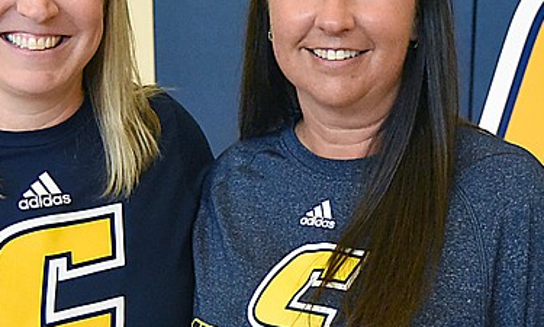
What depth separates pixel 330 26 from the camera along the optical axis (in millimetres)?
1202

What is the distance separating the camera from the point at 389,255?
3.90 ft

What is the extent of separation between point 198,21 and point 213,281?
2788mm

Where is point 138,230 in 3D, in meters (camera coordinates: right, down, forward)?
(-0.20, 0.10, 1.37)

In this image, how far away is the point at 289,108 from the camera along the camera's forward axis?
4.70 ft

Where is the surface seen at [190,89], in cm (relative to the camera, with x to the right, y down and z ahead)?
(-36, -33, 407)

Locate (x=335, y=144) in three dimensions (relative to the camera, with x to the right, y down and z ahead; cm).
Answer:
(9, -3, 132)

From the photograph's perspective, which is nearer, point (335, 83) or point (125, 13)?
point (335, 83)

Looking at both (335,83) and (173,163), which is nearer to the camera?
(335,83)

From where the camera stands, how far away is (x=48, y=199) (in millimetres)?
1334

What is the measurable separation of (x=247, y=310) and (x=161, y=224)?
22 cm

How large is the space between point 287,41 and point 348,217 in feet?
0.84

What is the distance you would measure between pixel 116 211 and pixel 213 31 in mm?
2662

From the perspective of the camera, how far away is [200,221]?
1408 mm

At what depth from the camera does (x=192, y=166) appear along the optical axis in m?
1.50

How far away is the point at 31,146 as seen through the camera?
1.36 metres

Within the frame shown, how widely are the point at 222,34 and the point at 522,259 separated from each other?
2.93m

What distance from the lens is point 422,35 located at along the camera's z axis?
1275 millimetres

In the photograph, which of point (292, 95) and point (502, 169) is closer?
point (502, 169)

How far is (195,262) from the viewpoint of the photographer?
138 centimetres

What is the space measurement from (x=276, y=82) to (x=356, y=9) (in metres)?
0.25
